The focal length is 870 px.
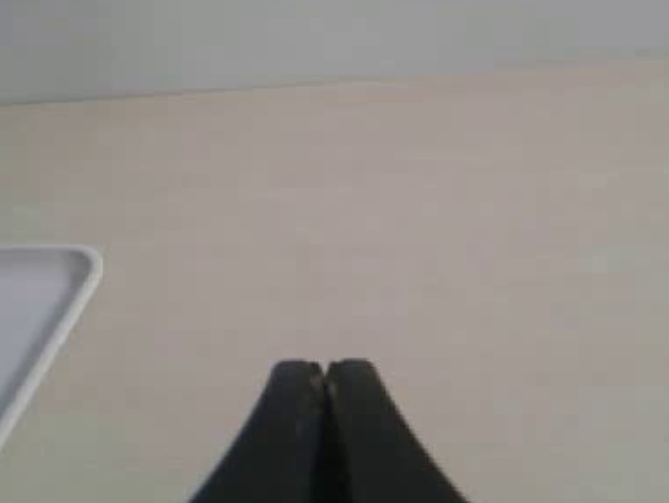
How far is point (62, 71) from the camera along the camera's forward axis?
0.691 metres

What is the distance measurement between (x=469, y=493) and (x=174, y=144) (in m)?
0.363

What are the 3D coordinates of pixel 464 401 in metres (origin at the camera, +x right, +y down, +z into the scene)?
(0.058, 0.066, 0.396)

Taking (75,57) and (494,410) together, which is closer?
(494,410)

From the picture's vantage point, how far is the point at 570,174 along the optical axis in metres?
0.556

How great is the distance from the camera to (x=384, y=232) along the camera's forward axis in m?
0.513

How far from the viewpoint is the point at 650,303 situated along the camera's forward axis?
0.445 metres

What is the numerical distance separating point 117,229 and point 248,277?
10.2 centimetres

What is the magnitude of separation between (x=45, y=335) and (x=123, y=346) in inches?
1.76

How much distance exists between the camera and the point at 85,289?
1.573ft

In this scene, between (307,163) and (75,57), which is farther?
(75,57)

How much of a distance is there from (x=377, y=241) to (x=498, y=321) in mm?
94

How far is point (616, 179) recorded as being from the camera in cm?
54.7

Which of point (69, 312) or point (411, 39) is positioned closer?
point (69, 312)

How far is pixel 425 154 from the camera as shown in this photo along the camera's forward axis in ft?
1.928

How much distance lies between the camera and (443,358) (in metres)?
0.420

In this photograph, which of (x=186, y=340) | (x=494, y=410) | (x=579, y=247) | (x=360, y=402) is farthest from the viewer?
(x=579, y=247)

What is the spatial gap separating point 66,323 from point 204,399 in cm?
9.9

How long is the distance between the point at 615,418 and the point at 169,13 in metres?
0.449

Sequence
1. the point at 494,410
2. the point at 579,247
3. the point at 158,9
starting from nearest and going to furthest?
the point at 494,410 → the point at 579,247 → the point at 158,9

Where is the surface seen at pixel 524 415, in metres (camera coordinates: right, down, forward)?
(0.082, 0.070, 0.387)

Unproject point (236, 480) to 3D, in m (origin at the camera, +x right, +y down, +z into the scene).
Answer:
(-0.010, 0.022, 0.087)

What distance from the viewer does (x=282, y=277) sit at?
0.481 meters
